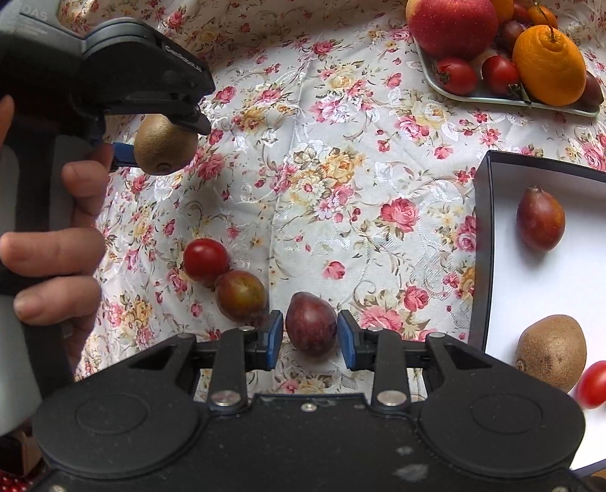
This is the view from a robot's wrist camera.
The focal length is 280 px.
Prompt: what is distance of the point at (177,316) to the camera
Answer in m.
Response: 0.229 m

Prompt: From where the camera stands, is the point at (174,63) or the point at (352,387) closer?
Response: the point at (174,63)

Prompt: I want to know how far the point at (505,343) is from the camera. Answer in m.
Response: 0.151 m

